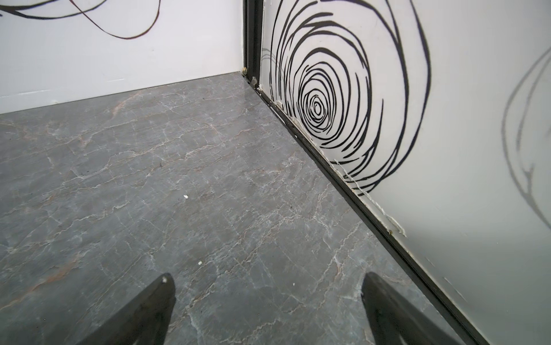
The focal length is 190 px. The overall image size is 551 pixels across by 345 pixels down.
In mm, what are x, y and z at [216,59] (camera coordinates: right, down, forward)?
(-137, -260, 471)

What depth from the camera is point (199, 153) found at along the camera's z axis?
314 mm

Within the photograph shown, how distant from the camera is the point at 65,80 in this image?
1.291 ft

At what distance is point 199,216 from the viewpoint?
0.794ft

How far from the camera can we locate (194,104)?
404 millimetres

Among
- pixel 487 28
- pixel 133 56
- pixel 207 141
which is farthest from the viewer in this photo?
pixel 133 56

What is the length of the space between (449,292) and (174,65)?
0.60 metres

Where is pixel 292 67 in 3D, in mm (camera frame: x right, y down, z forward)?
(39, -190, 371)

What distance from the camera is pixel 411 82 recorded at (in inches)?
7.89

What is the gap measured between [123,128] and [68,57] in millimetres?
167

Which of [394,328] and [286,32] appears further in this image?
[286,32]

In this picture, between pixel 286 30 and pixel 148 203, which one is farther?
pixel 286 30

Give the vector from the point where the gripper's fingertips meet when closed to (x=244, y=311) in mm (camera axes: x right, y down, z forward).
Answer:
(-26, 65, 78)

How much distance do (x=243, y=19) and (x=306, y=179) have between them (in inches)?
15.71

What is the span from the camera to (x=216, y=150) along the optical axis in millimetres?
313

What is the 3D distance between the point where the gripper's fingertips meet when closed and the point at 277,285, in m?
0.10

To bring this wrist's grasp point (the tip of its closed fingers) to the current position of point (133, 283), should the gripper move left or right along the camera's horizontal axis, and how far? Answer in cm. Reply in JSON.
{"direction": "left", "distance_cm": 14.6}

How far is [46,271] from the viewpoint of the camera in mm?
219

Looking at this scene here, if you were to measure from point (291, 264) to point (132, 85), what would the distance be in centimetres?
50.8

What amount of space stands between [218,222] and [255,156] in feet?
0.34

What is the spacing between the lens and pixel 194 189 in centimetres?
26.9

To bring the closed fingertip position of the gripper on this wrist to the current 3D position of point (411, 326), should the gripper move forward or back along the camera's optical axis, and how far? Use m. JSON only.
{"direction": "back", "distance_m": 0.030}

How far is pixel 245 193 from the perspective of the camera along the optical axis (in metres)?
0.25

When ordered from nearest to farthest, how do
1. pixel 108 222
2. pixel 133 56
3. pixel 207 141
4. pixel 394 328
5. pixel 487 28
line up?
pixel 394 328 → pixel 487 28 → pixel 108 222 → pixel 207 141 → pixel 133 56

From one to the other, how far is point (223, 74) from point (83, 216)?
365 millimetres

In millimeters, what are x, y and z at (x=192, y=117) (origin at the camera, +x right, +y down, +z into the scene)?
(-155, -102, 377)
